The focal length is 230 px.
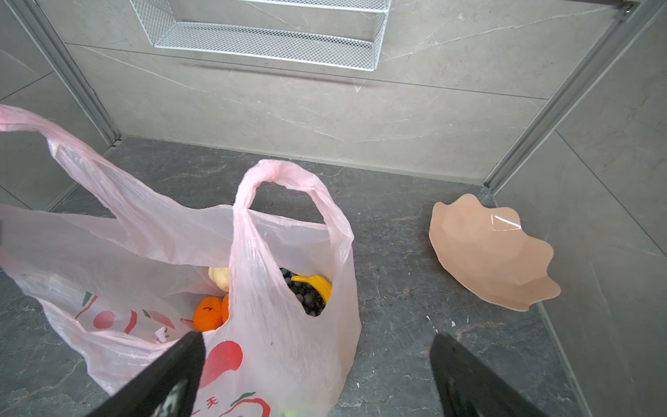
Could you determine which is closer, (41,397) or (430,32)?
(41,397)

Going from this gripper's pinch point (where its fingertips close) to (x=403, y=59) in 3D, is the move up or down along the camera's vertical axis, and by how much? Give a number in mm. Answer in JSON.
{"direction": "up", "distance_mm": 358}

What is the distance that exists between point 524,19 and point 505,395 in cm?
63.6

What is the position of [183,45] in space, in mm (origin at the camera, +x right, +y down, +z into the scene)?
(-255, -290, 443)

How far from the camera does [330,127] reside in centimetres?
65.3

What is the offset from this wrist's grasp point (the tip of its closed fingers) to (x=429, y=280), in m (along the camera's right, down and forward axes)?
(0.238, 0.095, 0.405)

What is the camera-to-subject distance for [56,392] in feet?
1.176

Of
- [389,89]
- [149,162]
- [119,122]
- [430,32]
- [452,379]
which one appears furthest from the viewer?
[119,122]

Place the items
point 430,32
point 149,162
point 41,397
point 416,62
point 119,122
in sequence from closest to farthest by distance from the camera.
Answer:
point 41,397 → point 430,32 → point 416,62 → point 149,162 → point 119,122

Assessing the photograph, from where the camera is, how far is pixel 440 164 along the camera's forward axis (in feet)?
2.284

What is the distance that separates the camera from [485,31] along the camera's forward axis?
1.515 ft

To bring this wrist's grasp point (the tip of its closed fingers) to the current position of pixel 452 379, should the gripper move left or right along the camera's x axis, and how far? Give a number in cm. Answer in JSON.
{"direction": "right", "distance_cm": 5.0}

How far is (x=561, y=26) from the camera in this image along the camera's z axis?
17.51 inches

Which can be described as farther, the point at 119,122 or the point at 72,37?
the point at 119,122

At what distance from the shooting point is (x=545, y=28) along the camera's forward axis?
0.449 metres

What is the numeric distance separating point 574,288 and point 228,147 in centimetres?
89.7

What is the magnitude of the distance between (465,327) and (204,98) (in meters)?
0.795

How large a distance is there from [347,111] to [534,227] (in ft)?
1.767

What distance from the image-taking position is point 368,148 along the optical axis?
686mm

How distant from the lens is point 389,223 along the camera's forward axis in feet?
1.919

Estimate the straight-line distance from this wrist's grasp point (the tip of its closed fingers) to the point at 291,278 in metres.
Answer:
0.354

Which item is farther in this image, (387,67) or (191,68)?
(191,68)

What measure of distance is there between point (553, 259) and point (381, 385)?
0.470 m

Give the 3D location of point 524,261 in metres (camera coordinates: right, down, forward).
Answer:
(0.441, 0.107, 0.500)

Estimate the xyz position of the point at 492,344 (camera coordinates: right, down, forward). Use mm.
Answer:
(323, 236, 432)

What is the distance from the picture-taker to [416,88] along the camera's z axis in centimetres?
55.3

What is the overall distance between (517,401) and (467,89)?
2.093ft
